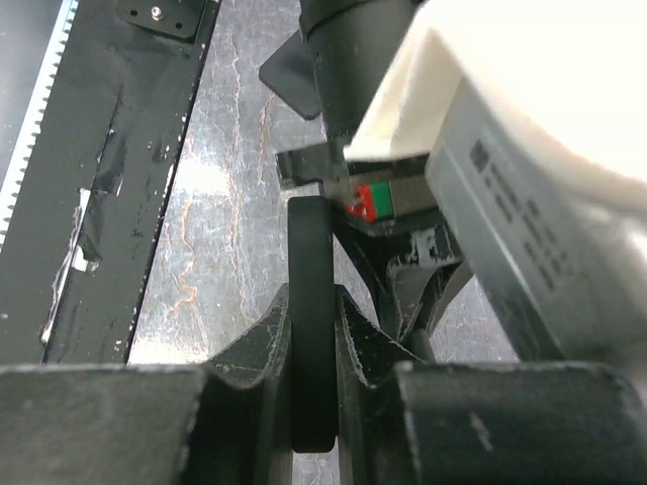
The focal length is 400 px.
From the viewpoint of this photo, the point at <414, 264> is 0.09 m away.
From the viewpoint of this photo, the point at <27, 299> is 0.32 m away.
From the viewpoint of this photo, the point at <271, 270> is 0.36 m away.
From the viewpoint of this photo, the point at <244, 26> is 0.38 m away.
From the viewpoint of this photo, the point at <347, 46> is 0.11 m away.
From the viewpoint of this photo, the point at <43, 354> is 0.32 m away.
